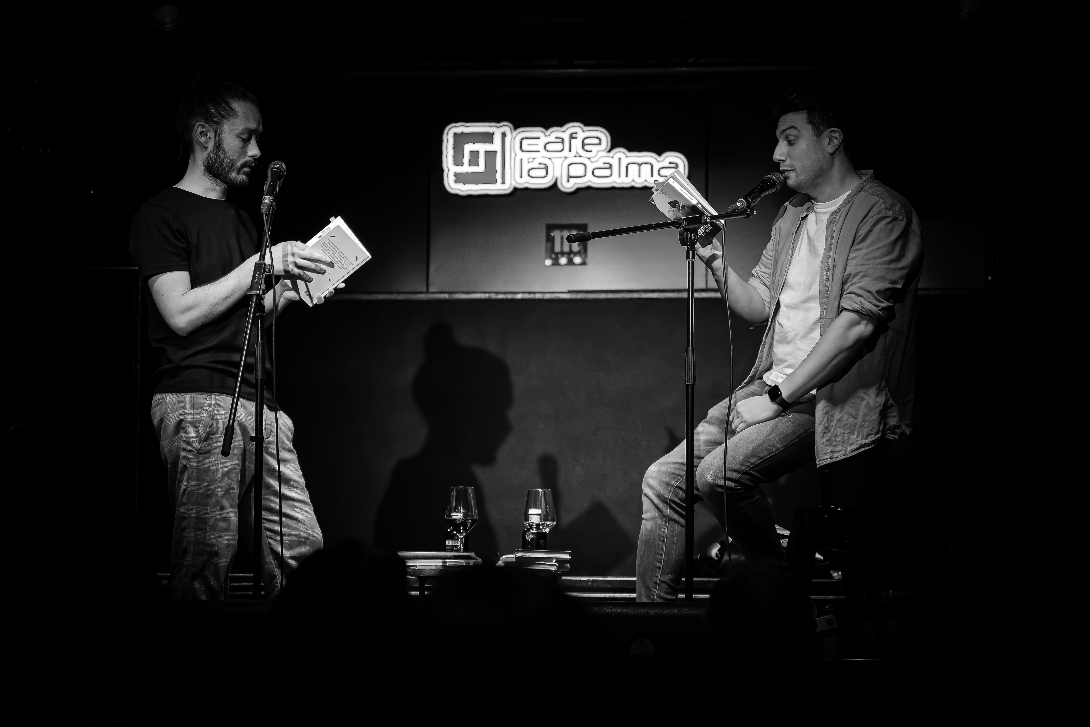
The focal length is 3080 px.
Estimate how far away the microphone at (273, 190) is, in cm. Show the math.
Edge pixels: (280, 161), (263, 213)
True span across the view ≈ 14.5 cm
Span in the image = √((280 − 263)² + (213 − 161)²) = 55 px
Distance from the camera = focal length × true span ÷ span in the image = 3080 × 14.5 ÷ 55 = 812.0 cm
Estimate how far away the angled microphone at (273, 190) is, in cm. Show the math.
Edge pixels: (279, 160), (266, 214)
True span across the view ≈ 14.6 cm
Span in the image = √((279 − 266)² + (214 − 160)²) = 56 px
Distance from the camera = focal length × true span ÷ span in the image = 3080 × 14.6 ÷ 56 = 803.0 cm
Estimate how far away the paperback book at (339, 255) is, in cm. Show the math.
Edge pixels: (298, 293), (358, 239)
True span across the view ≈ 21.4 cm
Span in the image = √((358 − 298)² + (293 − 239)²) = 81 px
Distance from the camera = focal length × true span ÷ span in the image = 3080 × 21.4 ÷ 81 = 813.7 cm
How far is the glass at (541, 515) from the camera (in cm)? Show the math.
Edge pixels: (541, 488), (538, 550)
True span across the view ≈ 16.8 cm
Span in the image = √((541 − 538)² + (550 − 488)²) = 62 px
Distance from the camera = focal length × true span ÷ span in the image = 3080 × 16.8 ÷ 62 = 834.6 cm
